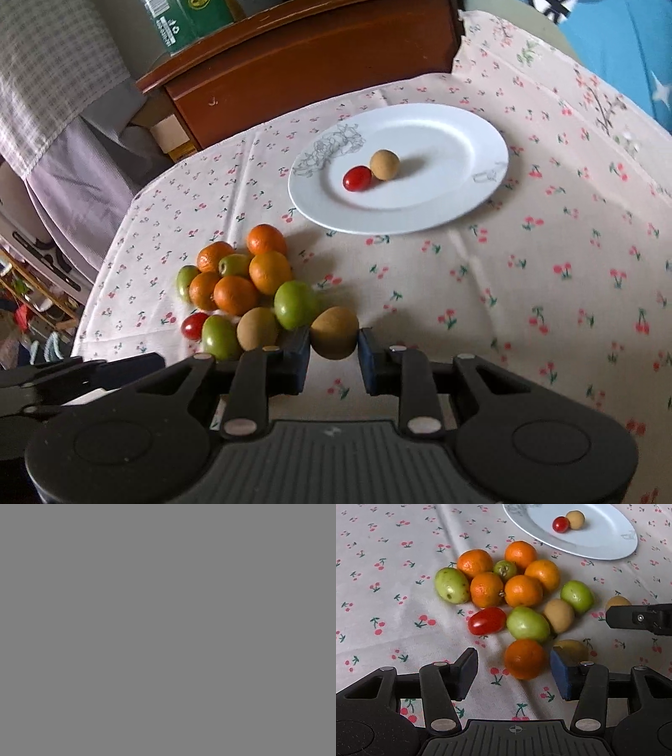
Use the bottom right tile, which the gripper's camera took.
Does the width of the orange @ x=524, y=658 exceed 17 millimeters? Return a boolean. true
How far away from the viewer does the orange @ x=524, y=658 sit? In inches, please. approx. 6.5 inches
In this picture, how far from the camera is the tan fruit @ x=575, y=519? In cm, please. approx. 31.1 centimeters
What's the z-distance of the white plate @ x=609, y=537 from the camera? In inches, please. approx. 13.0 inches
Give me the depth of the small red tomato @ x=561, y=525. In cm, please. approx. 30.3 centimeters
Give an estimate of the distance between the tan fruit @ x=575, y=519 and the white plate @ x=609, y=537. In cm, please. approx. 6.0 centimeters
